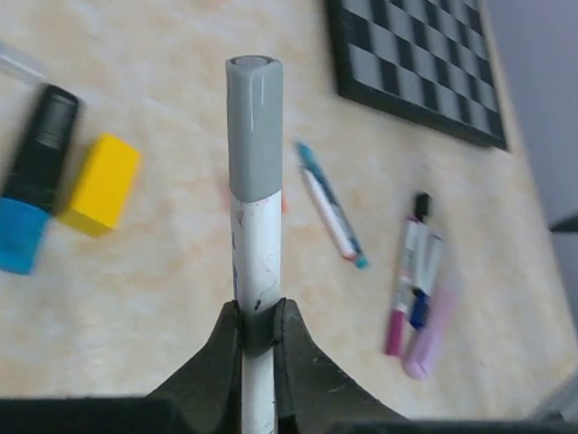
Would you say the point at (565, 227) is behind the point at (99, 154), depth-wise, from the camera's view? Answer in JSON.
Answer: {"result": true}
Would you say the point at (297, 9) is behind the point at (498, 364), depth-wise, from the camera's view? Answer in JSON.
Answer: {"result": false}
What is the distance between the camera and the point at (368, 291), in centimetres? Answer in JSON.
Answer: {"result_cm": 44.6}
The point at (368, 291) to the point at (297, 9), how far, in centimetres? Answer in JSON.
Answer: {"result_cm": 25.7}
